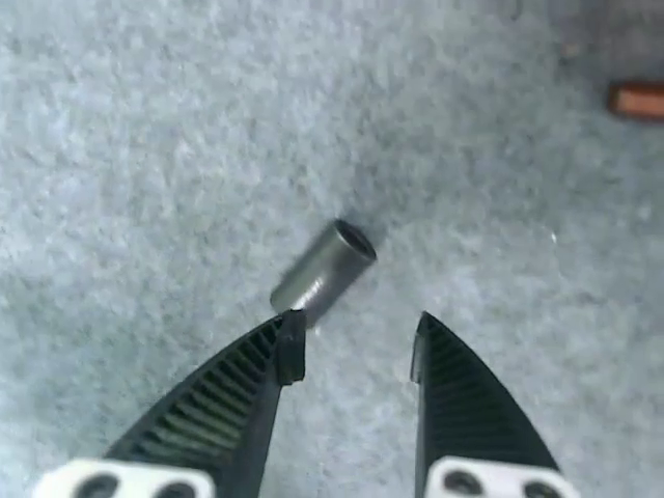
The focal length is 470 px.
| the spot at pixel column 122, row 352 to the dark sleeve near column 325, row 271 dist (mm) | 88 |
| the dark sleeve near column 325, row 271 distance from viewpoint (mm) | 141 |
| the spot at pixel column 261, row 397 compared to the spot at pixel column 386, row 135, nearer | spot at pixel column 261, row 397 |
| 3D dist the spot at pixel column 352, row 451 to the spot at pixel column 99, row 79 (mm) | 157 |
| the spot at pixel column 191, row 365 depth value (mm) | 174 |
